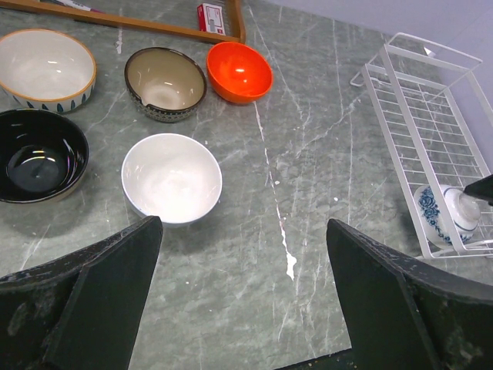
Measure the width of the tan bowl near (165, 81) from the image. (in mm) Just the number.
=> 115
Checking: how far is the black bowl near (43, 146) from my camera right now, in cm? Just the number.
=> 35.5
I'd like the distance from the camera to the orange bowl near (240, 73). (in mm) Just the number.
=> 520
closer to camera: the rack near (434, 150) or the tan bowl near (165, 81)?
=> tan bowl
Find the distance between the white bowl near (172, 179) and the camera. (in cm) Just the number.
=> 40.7
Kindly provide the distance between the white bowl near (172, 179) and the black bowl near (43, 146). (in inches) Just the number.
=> 6.1
